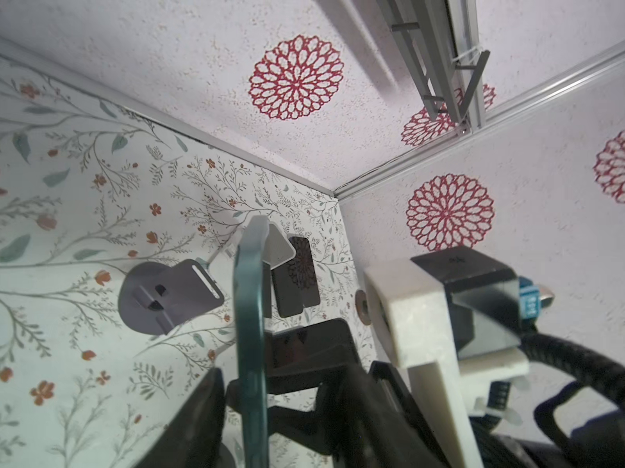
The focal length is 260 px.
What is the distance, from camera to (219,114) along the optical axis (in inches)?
18.82

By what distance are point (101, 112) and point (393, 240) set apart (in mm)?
753

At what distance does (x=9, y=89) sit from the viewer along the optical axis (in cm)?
24.7

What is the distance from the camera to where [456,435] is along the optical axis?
0.116m

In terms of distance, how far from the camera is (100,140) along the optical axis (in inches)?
12.23

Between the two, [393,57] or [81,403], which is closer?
[81,403]

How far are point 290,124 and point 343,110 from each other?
0.381 feet

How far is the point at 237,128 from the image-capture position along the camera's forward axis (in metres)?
0.526

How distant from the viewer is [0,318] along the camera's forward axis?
201 mm

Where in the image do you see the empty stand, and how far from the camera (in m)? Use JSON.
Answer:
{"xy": [167, 297], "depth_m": 0.269}

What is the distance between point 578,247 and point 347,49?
0.632m

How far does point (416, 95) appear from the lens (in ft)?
1.878

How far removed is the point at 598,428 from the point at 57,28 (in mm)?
550

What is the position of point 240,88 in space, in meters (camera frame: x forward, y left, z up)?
(0.440, 0.126, 0.235)

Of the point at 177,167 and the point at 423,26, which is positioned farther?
the point at 177,167

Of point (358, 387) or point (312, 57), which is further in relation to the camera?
point (312, 57)

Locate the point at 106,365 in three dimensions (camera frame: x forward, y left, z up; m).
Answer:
(0.253, 0.213, -0.128)

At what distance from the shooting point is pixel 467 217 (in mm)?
738
